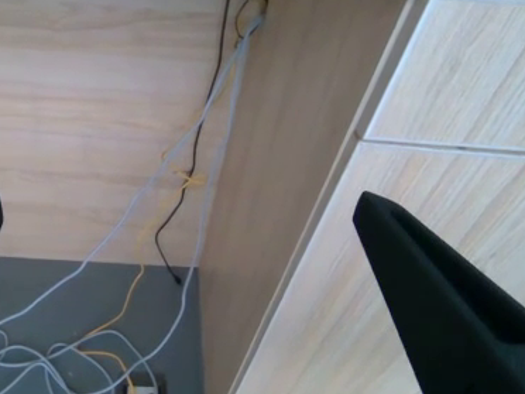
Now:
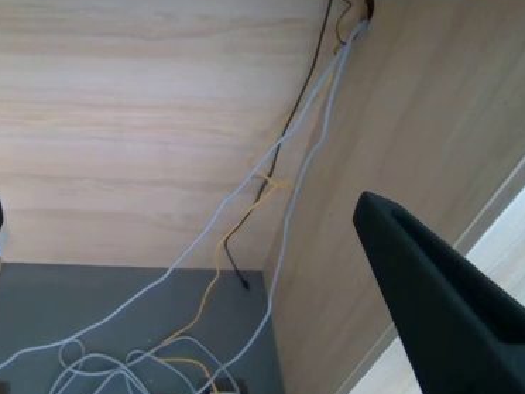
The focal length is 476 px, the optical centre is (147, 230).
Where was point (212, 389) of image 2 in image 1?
[128, 382]
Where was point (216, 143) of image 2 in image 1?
[135, 136]
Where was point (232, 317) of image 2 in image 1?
[160, 312]
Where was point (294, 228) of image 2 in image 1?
[215, 224]
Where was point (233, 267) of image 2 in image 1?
[164, 263]
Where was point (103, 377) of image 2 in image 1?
[22, 369]
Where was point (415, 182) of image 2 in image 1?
[283, 175]
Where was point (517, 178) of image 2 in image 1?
[339, 168]
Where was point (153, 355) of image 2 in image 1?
[75, 348]
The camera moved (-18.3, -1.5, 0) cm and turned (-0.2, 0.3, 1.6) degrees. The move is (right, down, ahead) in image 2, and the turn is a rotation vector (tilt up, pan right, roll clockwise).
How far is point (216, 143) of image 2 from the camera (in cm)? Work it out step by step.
In image 1: (135, 136)
Lens distortion: small
With the camera's turn undone = (135, 136) rotated by (0.2, -0.3, -1.6) degrees = (130, 135)
Disparity in x = 130 - 216 = -86 px
Pixels from centre = 130 - 147 = -17 px
Depth = (focal length * move right - pixels from centre * move ahead) / disparity = (476 * (-18.3) - (-17) * 0) / (-86) = (-8710.8 - 0) / (-86) = -8710.8 / (-86) = 101.3 cm
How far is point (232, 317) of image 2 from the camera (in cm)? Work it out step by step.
In image 1: (160, 312)
Lens distortion: small
With the camera's turn undone = (160, 312) rotated by (0.2, -0.3, -1.6) degrees = (160, 310)
Disparity in x = 160 - 232 = -72 px
Pixels from centre = 160 - 147 = 13 px
Depth = (focal length * move right - pixels from centre * move ahead) / disparity = (476 * (-18.3) - 13 * 0) / (-72) = (-8710.8 - 0) / (-72) = -8710.8 / (-72) = 121.0 cm
